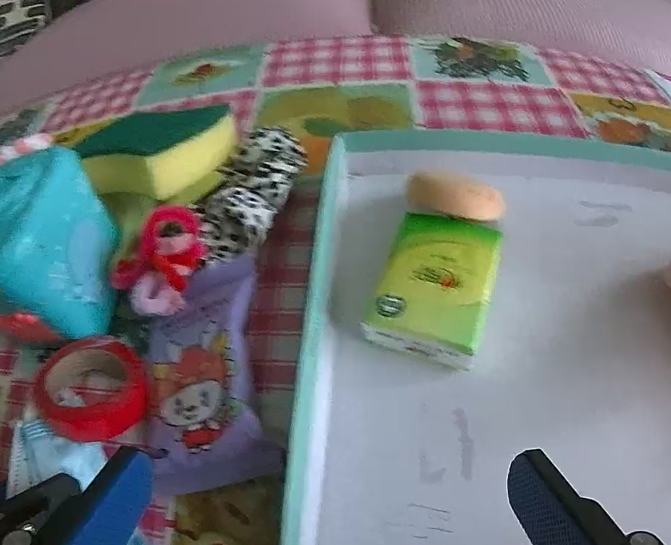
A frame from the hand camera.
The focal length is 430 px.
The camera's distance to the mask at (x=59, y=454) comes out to fifteen centimetres.
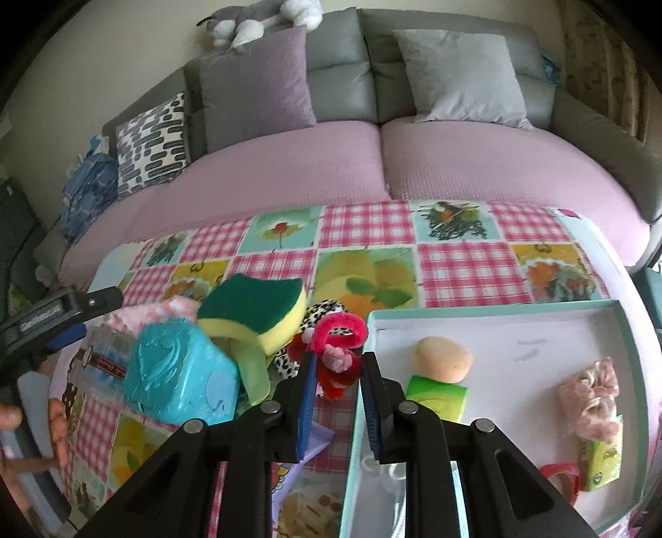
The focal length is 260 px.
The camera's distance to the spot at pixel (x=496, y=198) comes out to thirty-five centimetres.
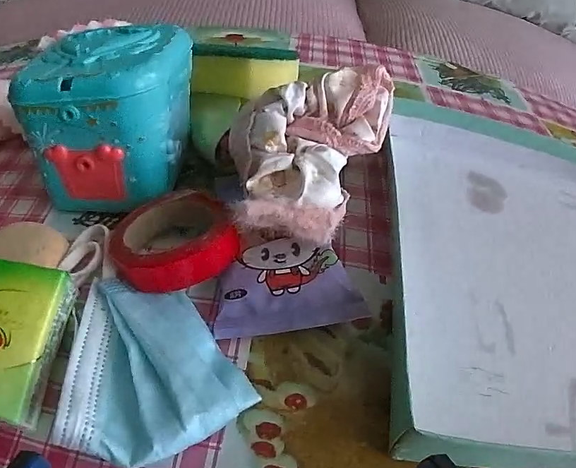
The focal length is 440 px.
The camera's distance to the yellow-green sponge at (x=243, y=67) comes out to twenty-three centimetres.
